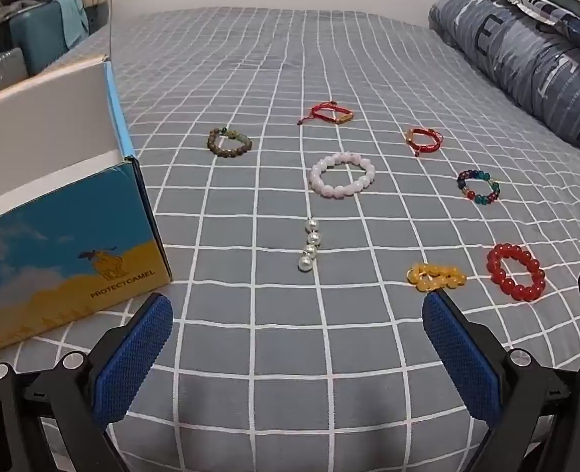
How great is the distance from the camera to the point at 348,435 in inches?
6.23

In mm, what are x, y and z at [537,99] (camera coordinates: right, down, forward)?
(653, -344, 556)

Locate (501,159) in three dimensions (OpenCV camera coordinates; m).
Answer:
(0.332, -0.114, 0.391)

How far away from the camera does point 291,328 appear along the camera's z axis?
0.208m

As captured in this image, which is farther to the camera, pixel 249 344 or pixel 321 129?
pixel 321 129

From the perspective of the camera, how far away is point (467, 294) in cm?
22.8

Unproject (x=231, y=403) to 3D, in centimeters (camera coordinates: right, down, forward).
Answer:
(-3.6, 10.5, 17.0)

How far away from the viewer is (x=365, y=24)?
0.921m

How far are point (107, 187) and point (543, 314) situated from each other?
35.2 centimetres

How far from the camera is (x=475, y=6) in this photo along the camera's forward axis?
0.698 metres

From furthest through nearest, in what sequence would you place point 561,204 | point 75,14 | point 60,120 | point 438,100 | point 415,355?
point 75,14, point 438,100, point 561,204, point 60,120, point 415,355

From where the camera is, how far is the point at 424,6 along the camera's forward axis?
93.8 centimetres

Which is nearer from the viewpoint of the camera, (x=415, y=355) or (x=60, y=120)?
(x=415, y=355)

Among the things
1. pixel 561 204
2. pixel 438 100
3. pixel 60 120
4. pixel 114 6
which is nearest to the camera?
pixel 60 120

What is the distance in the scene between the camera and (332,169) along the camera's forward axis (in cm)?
33.5

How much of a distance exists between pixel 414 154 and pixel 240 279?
11.01 inches

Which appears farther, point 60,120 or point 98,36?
point 98,36

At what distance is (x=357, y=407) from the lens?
17.0 centimetres

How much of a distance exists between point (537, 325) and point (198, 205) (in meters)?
0.338

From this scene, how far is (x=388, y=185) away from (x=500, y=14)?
888mm

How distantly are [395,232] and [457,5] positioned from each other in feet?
3.640

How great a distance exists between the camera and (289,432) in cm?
16.0

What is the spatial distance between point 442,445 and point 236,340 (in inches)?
6.18
